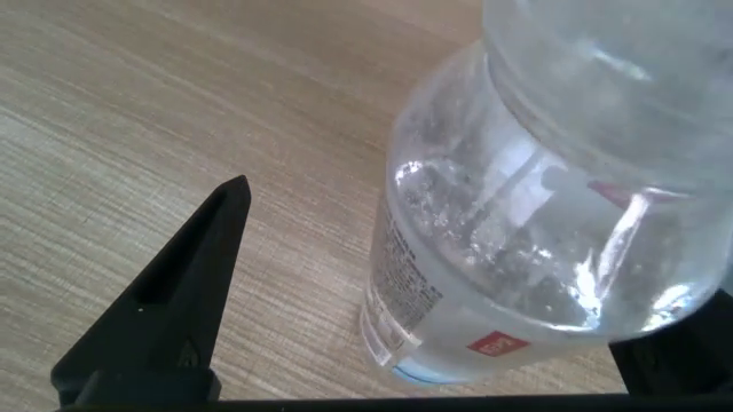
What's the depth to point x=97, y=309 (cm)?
20 cm
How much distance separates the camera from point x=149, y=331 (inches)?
3 in
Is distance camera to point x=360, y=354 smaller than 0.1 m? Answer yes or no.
no
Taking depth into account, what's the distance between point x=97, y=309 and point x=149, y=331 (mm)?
164 mm
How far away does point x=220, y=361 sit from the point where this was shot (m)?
0.20 m
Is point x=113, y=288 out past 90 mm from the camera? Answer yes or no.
yes
